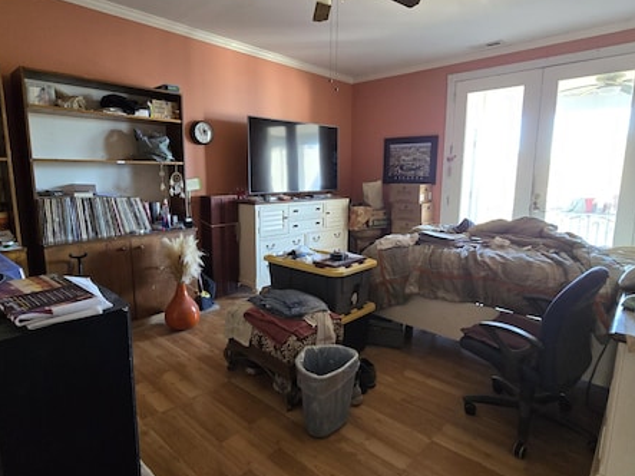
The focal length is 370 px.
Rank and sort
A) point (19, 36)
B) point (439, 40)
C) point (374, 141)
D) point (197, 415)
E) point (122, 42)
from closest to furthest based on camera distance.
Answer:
point (197, 415) < point (19, 36) < point (122, 42) < point (439, 40) < point (374, 141)

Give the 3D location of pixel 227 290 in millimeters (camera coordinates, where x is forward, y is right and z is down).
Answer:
(3919, -974, 552)

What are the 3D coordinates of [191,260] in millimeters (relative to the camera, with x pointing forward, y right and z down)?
(2923, -1017, 175)

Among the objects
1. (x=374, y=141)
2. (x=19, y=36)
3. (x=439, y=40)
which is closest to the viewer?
(x=19, y=36)

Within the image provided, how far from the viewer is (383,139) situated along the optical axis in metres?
5.16

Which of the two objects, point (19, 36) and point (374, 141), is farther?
point (374, 141)

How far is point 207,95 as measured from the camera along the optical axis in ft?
12.1

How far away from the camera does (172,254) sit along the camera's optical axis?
2.89 metres

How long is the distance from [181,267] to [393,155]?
129 inches

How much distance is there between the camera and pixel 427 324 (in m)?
2.74

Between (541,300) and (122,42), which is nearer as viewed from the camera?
(541,300)

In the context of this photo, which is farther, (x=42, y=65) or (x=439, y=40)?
(x=439, y=40)

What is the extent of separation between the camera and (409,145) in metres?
4.92

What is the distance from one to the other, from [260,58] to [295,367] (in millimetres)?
3489

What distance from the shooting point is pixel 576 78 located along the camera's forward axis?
3.74m

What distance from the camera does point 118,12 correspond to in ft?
9.59

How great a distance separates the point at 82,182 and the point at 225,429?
2.28 meters

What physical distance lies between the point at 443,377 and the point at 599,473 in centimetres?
96

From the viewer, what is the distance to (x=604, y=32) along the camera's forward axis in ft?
11.7

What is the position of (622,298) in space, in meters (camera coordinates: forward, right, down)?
(1.80, 1.37, 0.27)

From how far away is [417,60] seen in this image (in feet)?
15.1

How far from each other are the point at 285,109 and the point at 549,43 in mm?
2799

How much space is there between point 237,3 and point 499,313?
2961 millimetres
